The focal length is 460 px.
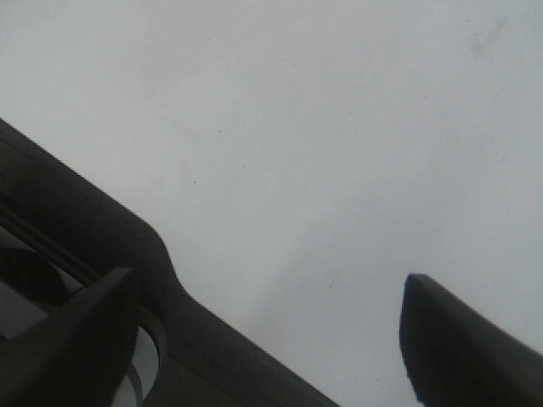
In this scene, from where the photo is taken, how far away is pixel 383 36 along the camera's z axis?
369 millimetres

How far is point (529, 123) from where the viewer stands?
37.6 centimetres

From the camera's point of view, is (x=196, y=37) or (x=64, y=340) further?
(x=196, y=37)

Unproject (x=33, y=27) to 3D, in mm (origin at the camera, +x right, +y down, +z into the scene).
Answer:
(-178, -131, 342)

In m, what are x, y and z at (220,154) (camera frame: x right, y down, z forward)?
(-0.039, -0.038, 0.345)

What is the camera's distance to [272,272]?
1.116 feet

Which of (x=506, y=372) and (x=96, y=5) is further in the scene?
(x=96, y=5)

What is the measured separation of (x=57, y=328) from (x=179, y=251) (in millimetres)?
254

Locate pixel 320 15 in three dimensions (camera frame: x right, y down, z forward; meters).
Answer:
(0.040, -0.152, 0.364)

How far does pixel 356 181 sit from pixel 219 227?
11.1 cm

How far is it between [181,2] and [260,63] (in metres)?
0.08

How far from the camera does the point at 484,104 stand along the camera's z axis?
37.3 centimetres

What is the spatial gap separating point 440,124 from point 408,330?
0.933 feet

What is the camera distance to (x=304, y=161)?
351 mm

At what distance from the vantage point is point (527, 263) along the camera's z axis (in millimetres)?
364

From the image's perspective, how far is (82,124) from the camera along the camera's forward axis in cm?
33.9

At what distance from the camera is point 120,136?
1.118ft

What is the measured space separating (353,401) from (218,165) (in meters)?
0.20

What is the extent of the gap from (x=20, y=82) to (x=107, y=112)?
2.59 inches

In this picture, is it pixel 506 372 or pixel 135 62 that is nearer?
pixel 506 372

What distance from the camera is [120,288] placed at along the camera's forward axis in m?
0.10
